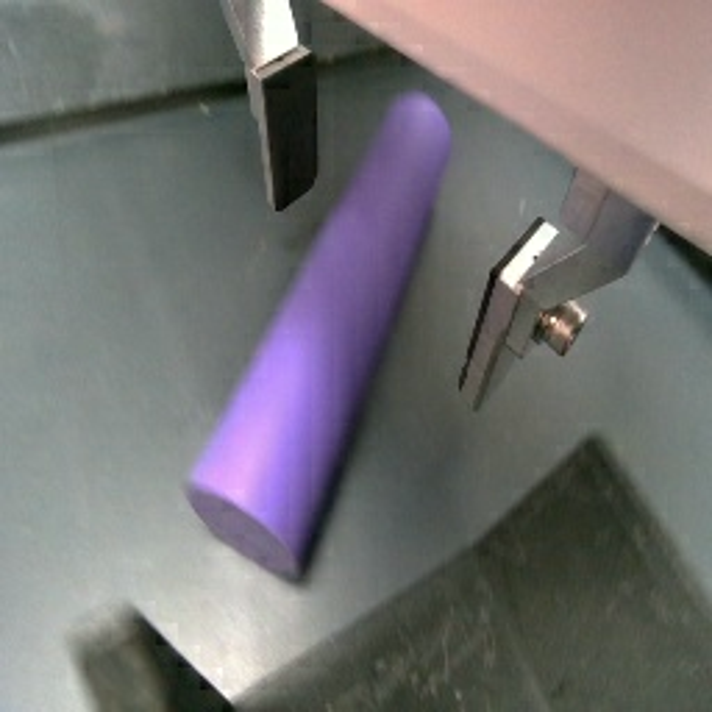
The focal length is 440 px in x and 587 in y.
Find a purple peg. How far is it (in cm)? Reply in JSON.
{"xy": [260, 485], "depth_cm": 10.6}
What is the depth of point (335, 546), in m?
0.128
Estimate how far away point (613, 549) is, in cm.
10.1
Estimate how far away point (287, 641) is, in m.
0.115
